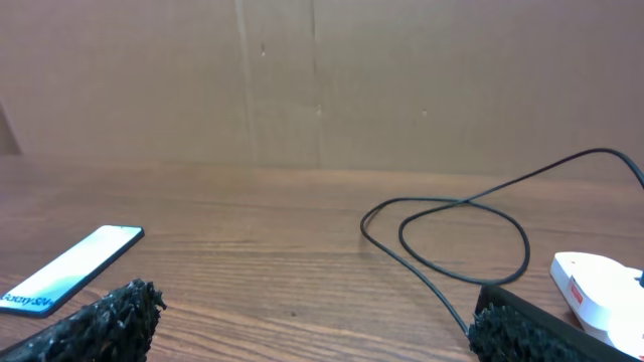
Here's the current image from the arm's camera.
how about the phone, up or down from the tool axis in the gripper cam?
In the picture, down.
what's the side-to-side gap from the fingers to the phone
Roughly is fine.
311mm to the left, more or less.
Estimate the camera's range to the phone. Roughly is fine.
It's 352mm away.
